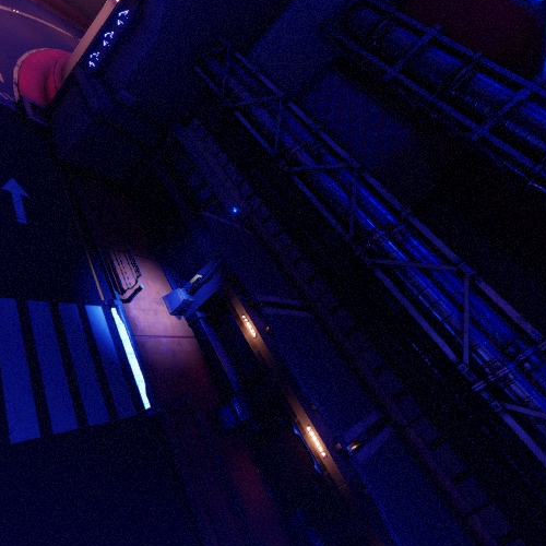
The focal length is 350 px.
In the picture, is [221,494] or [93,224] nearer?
[221,494]

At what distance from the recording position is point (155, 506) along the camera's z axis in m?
10.4

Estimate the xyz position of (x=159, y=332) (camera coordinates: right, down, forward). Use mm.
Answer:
(-4986, 2541, 15149)

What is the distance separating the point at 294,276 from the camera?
48.5 ft

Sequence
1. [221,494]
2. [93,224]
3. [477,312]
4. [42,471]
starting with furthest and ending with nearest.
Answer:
[93,224] > [221,494] > [477,312] > [42,471]

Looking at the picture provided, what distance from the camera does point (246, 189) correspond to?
16771 mm

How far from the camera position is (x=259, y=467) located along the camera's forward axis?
47.6 ft

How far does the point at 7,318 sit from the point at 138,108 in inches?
524

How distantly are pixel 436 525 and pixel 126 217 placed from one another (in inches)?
724

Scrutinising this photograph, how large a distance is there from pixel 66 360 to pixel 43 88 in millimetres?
21492

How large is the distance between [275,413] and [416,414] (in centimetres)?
553

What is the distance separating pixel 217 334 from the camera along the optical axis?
17.0m

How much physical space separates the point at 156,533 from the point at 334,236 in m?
11.3

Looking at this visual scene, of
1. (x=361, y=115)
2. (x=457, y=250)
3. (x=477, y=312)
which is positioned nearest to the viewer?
(x=477, y=312)

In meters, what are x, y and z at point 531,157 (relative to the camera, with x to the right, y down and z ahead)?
(10.47, -4.79, 14.86)

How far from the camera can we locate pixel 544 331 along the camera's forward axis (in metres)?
20.0

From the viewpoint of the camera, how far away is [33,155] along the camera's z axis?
16.6 meters

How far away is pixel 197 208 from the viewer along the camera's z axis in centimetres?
1879

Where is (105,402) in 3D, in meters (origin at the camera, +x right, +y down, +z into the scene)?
(-5.42, 4.11, 11.18)

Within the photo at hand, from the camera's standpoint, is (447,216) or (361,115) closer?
(361,115)

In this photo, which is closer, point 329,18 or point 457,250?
point 329,18

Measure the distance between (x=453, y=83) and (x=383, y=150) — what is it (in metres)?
3.84

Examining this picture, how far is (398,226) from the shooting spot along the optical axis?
41.6 ft
